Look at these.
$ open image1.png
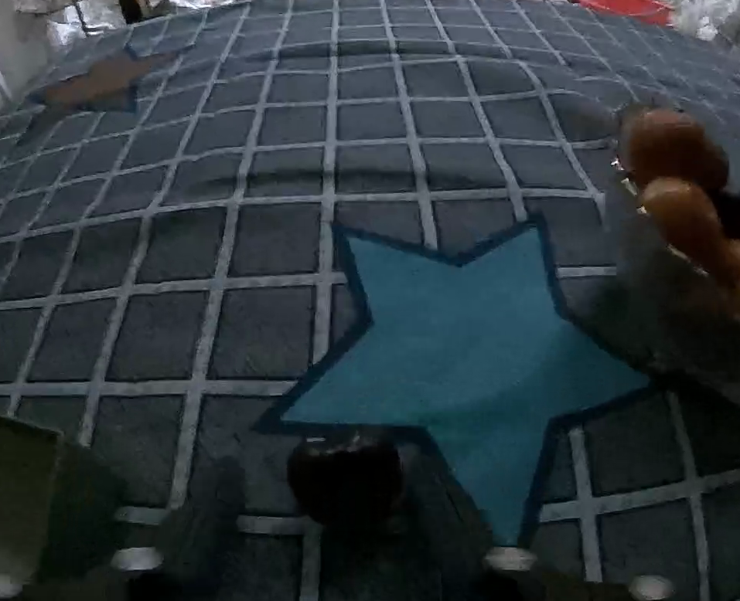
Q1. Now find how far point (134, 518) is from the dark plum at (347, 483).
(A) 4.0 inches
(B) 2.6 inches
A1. B

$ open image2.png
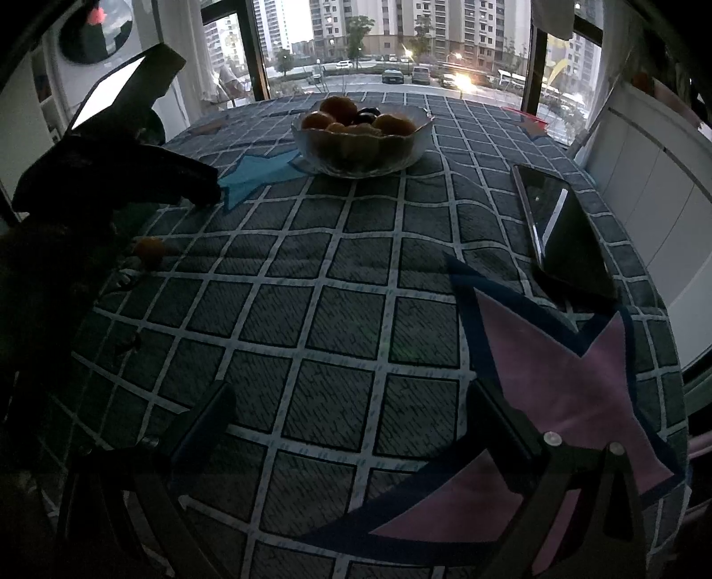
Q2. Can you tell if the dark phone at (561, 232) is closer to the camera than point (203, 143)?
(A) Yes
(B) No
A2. A

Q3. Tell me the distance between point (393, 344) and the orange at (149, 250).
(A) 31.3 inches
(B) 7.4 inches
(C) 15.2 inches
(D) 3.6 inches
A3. B

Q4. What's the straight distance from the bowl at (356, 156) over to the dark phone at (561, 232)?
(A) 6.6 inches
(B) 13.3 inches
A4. A

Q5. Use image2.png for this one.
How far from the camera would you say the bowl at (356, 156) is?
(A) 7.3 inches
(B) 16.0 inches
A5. A

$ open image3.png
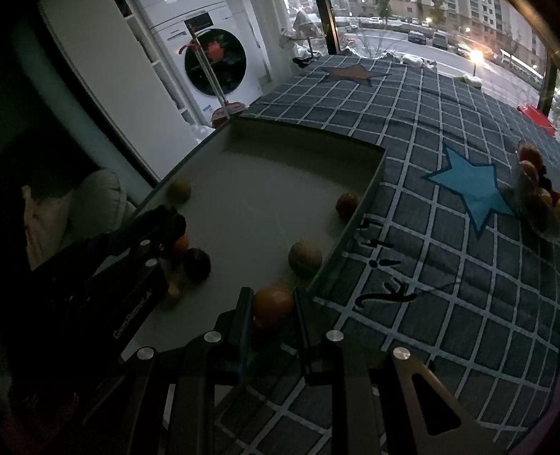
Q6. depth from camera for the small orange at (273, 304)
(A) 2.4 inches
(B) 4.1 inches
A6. B

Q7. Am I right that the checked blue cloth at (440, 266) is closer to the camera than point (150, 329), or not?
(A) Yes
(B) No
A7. A

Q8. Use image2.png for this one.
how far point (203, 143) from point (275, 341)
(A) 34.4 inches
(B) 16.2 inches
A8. B

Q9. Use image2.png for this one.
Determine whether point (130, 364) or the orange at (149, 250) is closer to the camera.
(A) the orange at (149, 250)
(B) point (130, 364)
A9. B

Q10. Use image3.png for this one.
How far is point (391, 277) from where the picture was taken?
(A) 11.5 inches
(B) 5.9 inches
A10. B

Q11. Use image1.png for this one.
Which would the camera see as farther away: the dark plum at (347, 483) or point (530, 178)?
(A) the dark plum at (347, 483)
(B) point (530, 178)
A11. B

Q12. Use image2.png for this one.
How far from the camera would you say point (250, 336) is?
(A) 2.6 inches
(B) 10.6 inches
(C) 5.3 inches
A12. C

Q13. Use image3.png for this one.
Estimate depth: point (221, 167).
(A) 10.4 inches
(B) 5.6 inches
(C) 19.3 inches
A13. A

